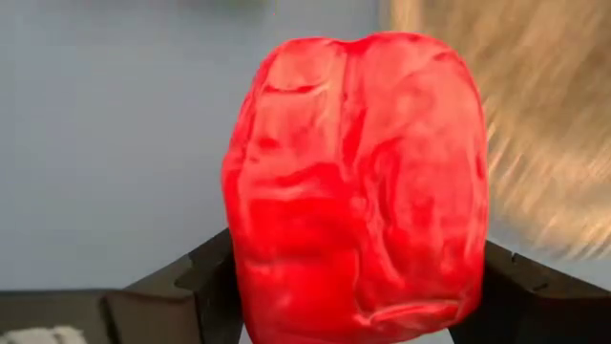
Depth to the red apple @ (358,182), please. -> 61 mm
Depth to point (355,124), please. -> 63 mm
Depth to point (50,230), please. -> 146 mm
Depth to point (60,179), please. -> 153 mm
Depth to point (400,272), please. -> 60 mm
